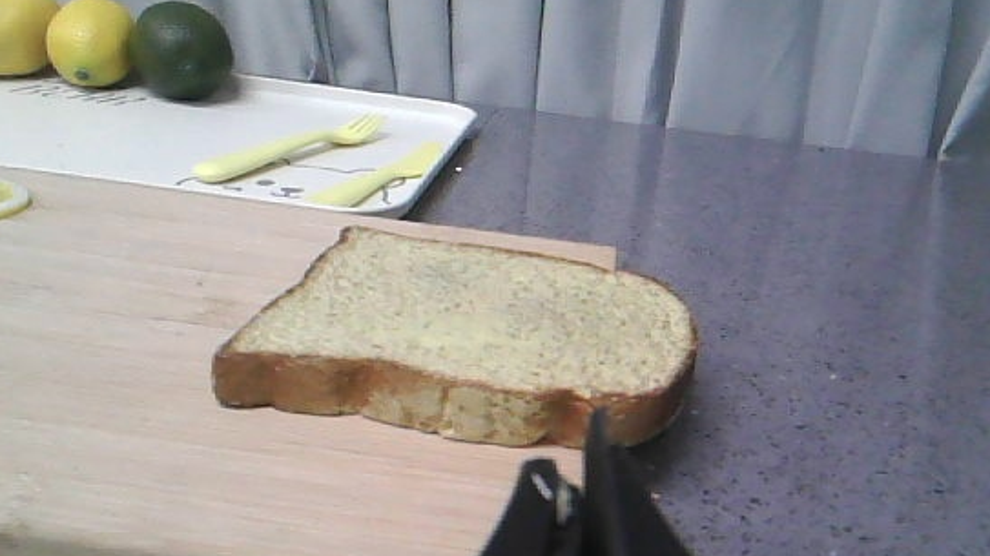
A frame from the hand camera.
To push the wooden cutting board at x=126, y=485 off the farther of the photo's left and right edges, which side of it do I poke, right or left? Answer: left
For the shortest reach from an image edge to the wooden cutting board at x=126, y=485, should the arm enter from the right or left edge? Answer: left
